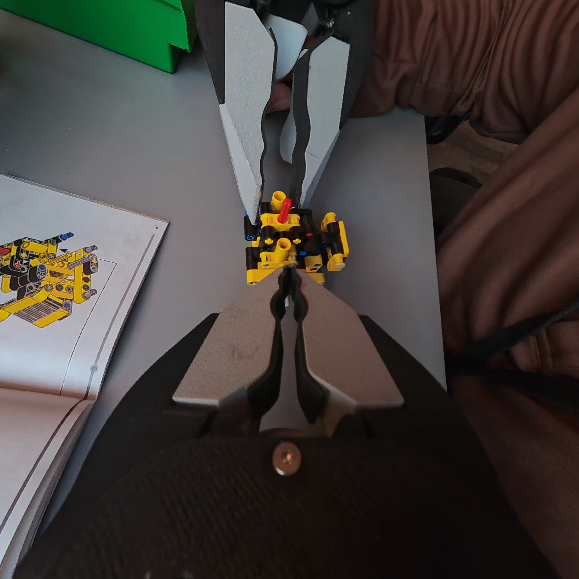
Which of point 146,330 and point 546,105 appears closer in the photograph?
point 146,330

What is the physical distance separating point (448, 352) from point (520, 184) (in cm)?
15.1

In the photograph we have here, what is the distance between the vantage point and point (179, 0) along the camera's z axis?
164 millimetres

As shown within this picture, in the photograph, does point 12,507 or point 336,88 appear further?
point 336,88

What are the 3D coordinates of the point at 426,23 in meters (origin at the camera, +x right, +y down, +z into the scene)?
(0.130, -0.251, 0.229)

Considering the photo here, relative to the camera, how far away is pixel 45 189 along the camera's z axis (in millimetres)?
159

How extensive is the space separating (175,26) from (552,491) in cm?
38.5

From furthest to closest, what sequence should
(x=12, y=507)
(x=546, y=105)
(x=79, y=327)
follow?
(x=546, y=105) > (x=79, y=327) > (x=12, y=507)

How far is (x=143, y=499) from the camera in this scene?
0.04 meters

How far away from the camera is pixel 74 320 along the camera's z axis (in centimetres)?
13.8

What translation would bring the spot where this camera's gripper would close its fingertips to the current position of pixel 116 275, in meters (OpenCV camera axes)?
(-0.109, 0.006, 0.001)

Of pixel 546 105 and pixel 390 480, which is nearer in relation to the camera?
pixel 390 480

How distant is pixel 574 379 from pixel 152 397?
0.22 m

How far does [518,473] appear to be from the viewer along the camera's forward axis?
0.15m

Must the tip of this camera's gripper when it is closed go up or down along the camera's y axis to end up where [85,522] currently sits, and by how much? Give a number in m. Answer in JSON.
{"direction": "down", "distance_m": 0.055}

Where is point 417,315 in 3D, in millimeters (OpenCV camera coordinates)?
(113, 23, 214)

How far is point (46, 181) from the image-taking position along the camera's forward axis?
16.2 cm

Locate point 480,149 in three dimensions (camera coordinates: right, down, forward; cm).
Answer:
(129.6, -95.4, 165.0)

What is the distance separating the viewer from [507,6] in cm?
23.9

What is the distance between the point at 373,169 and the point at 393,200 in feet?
0.12

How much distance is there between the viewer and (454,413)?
6.2cm

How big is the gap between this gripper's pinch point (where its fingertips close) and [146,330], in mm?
98

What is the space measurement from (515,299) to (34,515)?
298 millimetres

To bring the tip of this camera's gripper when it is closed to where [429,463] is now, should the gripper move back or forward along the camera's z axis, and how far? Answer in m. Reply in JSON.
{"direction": "back", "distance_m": 0.102}

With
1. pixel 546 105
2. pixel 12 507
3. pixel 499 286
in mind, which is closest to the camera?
pixel 12 507

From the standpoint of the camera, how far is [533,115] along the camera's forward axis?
25.5 cm

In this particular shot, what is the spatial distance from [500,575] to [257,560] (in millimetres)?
37
